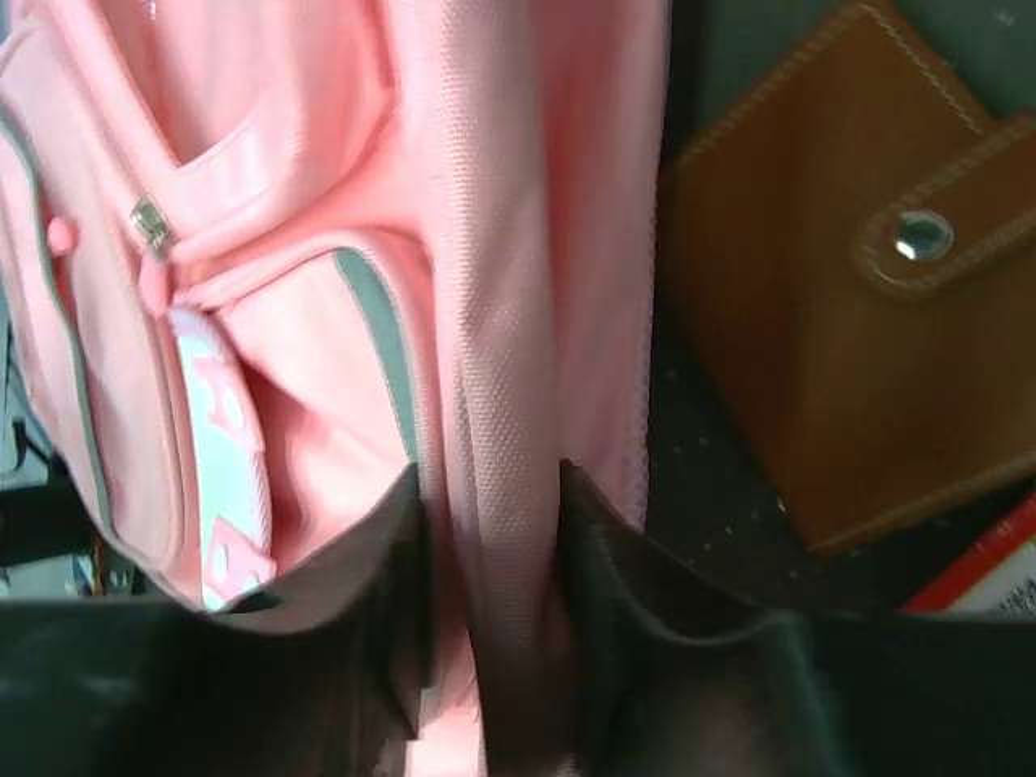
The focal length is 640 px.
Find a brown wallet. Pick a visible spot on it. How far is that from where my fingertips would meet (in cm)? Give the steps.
Where the fingertips would meet: at (501, 480), depth ~ 14.9 cm
Brown wallet: at (847, 225), depth ~ 14.0 cm
Forward = object depth - fingertip depth = 14.0 - 14.9 = -0.9 cm
Right of the fingertips ~ 7.7 cm
Down from the fingertips ~ -5.8 cm
Total distance = sqrt(forward**2 + right**2 + down**2) = sqrt((-0.9)**2 + 7.7**2 + (-5.8)**2) = 9.7 cm
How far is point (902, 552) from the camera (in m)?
0.148
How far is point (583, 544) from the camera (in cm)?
10.4
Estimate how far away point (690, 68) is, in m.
0.173
